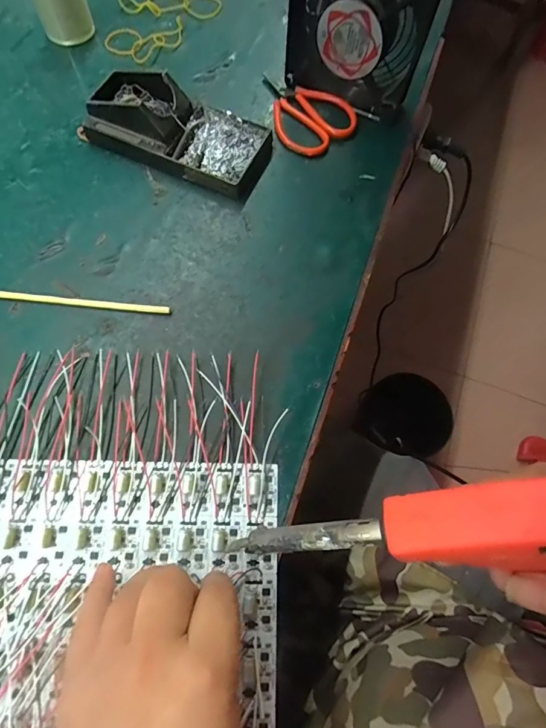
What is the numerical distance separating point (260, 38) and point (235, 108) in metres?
0.112

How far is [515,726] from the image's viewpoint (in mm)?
212

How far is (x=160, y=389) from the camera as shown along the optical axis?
0.298 meters

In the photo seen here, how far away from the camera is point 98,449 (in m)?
0.282

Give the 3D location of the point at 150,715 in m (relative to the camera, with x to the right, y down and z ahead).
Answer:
(-0.048, 0.138, 0.156)

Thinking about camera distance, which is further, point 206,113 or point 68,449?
point 206,113

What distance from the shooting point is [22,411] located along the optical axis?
11.48 inches

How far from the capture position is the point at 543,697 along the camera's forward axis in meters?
0.211

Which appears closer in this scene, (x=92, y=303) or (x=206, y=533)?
(x=206, y=533)

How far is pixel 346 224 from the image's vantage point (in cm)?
36.6

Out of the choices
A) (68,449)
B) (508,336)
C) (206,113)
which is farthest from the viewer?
(508,336)

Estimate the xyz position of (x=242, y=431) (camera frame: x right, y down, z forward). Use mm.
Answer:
(-22, 49, 287)

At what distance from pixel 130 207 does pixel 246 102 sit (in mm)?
173

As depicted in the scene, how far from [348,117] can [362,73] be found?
0.037 m

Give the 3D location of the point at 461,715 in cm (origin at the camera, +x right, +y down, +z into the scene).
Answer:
(10.7, 20.0, 22.6)

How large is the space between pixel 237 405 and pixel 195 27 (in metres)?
0.451

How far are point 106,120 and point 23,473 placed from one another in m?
0.316

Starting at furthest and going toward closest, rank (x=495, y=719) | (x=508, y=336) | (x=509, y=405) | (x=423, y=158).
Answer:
(x=508, y=336) > (x=509, y=405) > (x=423, y=158) > (x=495, y=719)

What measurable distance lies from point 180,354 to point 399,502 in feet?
0.636

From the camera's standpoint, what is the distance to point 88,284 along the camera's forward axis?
32.9 centimetres

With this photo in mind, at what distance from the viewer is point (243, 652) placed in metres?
0.243

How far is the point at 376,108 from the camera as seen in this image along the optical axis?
1.309 feet

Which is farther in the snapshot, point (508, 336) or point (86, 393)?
point (508, 336)
